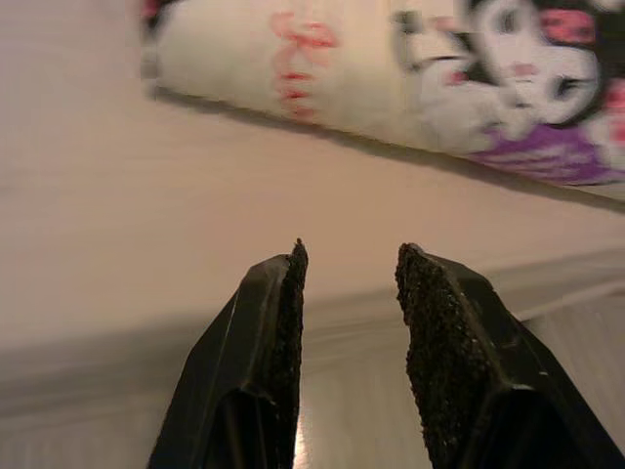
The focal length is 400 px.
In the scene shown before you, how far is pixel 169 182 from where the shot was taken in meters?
0.30

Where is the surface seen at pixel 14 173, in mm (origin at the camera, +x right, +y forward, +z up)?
(-214, 281, 41)

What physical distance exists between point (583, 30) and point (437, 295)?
339 mm

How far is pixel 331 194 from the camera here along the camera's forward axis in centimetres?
32.4

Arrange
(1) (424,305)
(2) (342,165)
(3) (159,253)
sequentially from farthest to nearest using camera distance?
(2) (342,165) > (3) (159,253) > (1) (424,305)

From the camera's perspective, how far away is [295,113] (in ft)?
1.04

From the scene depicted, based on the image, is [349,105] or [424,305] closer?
[424,305]

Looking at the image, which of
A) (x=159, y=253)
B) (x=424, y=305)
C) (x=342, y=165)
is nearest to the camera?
(x=424, y=305)

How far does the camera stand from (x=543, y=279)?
1.280 ft

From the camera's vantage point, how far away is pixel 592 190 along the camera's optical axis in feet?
1.17

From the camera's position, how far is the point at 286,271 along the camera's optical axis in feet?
0.28

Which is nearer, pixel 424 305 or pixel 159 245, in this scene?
pixel 424 305

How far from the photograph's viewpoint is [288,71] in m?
0.29

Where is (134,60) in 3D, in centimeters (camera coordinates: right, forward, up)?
(-15.4, 33.8, 14.6)

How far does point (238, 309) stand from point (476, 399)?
0.142 ft

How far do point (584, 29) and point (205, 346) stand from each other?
0.38 metres

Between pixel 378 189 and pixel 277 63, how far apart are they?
0.13 m

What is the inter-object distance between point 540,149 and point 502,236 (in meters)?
0.08

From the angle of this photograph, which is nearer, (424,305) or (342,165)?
(424,305)

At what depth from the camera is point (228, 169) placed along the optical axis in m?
0.32

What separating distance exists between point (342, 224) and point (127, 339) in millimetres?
180

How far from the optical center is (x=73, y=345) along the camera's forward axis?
26.9 centimetres

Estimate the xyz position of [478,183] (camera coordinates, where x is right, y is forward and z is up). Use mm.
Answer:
(149, 357, 43)
